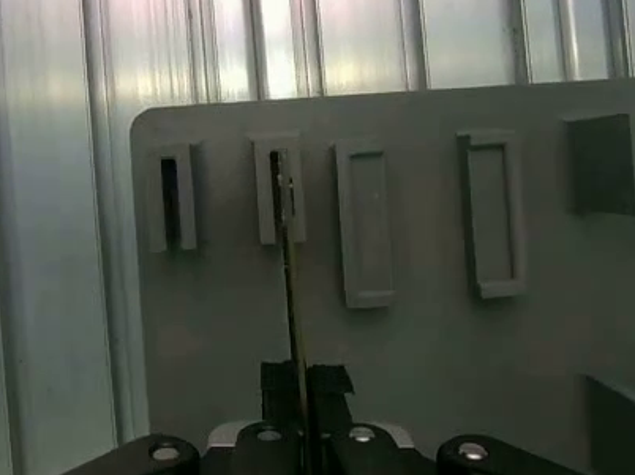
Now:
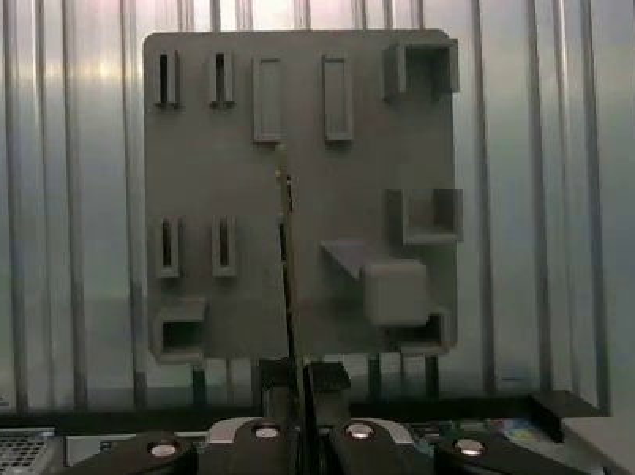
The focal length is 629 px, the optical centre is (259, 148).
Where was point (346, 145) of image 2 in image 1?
[513, 301]
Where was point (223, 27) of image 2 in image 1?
[274, 90]
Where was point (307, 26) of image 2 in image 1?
[422, 79]
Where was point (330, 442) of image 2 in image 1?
on the gripper
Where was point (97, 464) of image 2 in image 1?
on the gripper
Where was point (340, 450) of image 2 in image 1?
on the gripper
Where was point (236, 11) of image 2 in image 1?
[295, 60]
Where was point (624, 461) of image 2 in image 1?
out of view
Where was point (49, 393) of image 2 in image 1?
out of view
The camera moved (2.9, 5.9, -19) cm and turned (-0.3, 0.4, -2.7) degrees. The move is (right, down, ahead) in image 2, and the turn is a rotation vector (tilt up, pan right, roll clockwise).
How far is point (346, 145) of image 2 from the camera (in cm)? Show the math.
Match in image 1: (513, 301)
Lens distortion: small
Without the rotation = (513, 301) rotated by (0.3, -0.4, 2.7) degrees = (500, 309)
Shift in y = 309 - 145 = 164 px
Pixels from centre = 309 - 148 = 161 px
Depth = (focal length * move down - pixels from centre * move ahead) / shift = (629 * 5.9 - 161 * (-19)) / 164 = (3711.1 - (-3059)) / 164 = 6770.1 / 164 = 41.3 cm
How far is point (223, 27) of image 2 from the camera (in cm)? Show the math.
Match in image 1: (274, 90)
Lens distortion: small
Without the rotation = (274, 90) rotated by (0.3, -0.4, 2.7) degrees = (272, 87)
Shift in y = 87 - 27 = 60 px
Pixels from centre = 87 - 148 = -61 px
Depth = (focal length * move down - pixels from centre * move ahead) / shift = (629 * 5.9 - (-61) * (-19)) / 60 = (3711.1 - 1159) / 60 = 2552.1 / 60 = 42.5 cm
